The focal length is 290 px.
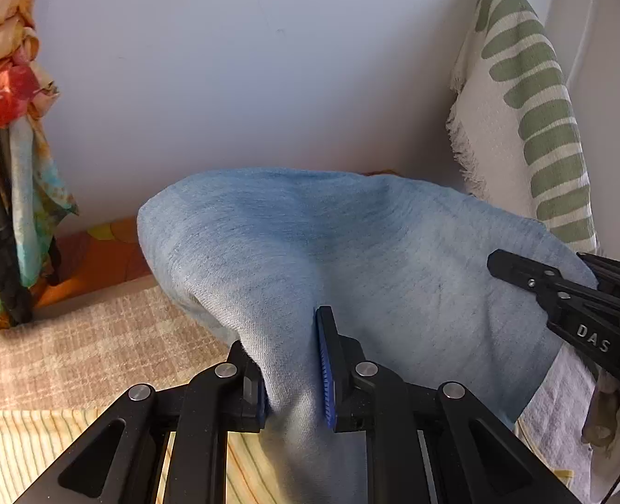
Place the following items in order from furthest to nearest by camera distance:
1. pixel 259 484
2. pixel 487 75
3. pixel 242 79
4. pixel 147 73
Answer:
1. pixel 487 75
2. pixel 242 79
3. pixel 147 73
4. pixel 259 484

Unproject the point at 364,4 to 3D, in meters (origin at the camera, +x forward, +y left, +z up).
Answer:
(0.203, -0.059, 0.248)

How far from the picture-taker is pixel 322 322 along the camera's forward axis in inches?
4.08

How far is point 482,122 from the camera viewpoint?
328mm

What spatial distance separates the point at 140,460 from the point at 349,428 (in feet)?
0.179

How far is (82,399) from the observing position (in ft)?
0.378

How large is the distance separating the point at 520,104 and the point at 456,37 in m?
0.138

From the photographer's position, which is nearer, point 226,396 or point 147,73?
point 226,396

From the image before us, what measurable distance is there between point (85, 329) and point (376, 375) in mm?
192

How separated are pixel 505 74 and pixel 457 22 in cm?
10.6

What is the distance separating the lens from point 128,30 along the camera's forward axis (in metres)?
0.122

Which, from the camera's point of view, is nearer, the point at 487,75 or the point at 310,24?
the point at 310,24

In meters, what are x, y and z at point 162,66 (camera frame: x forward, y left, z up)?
(0.160, 0.110, 0.140)

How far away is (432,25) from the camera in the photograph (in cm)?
26.1

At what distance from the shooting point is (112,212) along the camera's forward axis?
22.1 cm

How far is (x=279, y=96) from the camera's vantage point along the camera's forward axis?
24.3 cm

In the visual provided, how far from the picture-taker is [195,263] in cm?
10.3

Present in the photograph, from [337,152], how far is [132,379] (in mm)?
326

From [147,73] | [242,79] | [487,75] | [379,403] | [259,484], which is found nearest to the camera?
[379,403]

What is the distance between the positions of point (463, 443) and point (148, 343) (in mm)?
183

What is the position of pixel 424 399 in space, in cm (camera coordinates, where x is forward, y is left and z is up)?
(6.8, -3.3, -4.2)

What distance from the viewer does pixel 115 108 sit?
0.527ft

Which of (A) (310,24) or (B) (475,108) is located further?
(B) (475,108)
